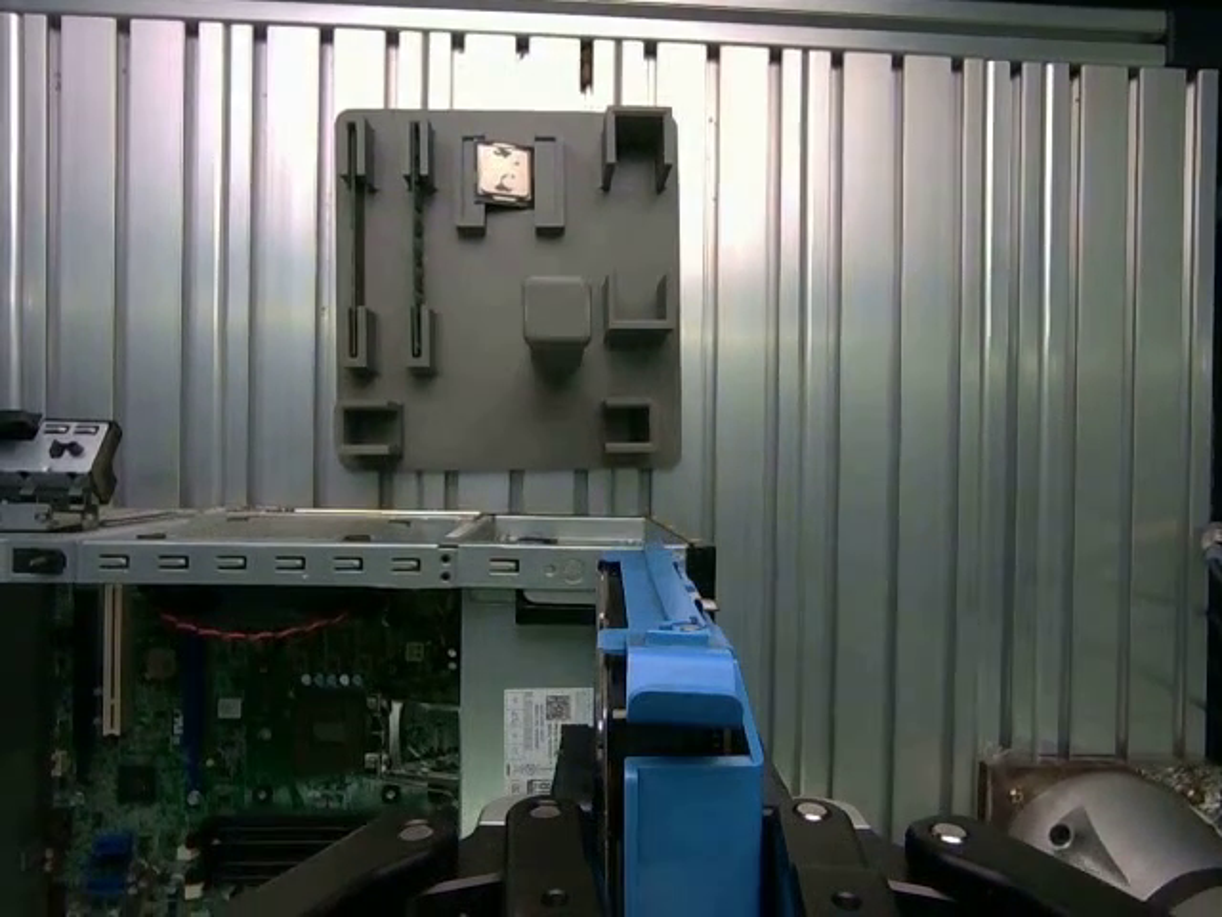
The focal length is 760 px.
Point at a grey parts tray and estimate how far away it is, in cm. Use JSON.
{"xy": [506, 239], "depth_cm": 45.3}
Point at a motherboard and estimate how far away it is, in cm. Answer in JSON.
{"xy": [235, 726], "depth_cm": 43.7}
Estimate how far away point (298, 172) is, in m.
0.45
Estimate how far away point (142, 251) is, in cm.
44.7
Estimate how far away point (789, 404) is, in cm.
47.2
